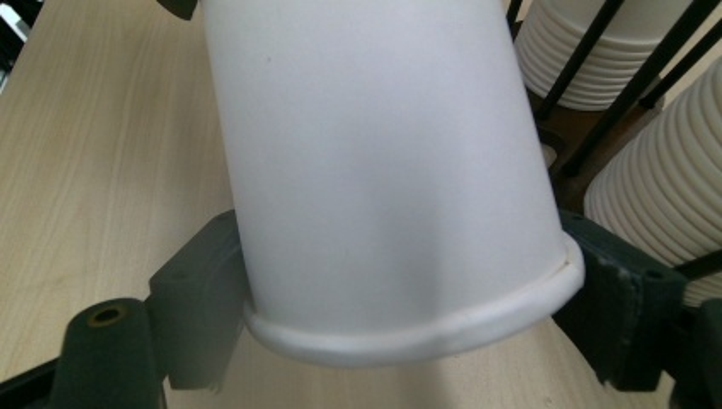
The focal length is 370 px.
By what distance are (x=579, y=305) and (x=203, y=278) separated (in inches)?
3.08

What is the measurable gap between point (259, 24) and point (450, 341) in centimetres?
6.4

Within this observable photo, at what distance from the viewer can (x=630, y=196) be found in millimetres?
147

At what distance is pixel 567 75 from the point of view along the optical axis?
18.2 centimetres

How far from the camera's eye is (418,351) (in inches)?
2.43

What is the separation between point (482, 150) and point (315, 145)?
0.095 ft

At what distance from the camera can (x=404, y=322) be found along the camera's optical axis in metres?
0.06

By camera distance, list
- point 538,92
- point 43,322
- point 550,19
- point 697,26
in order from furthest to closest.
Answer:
point 538,92 → point 550,19 → point 43,322 → point 697,26

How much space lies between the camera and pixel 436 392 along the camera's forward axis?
151 mm

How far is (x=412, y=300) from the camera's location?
0.06m

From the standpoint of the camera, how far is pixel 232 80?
0.07 metres

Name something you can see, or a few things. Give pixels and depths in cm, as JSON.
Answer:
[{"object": "white paper cup", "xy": [375, 171], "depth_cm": 6.2}]

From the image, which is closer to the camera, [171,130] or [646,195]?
[646,195]

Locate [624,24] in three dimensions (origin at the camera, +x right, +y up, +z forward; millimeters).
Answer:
(120, 82, 168)

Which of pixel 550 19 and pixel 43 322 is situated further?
pixel 550 19

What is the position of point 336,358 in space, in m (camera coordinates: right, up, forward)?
(-0.004, -0.027, 0.064)

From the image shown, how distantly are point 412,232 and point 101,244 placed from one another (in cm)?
18.4

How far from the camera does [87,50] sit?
256mm
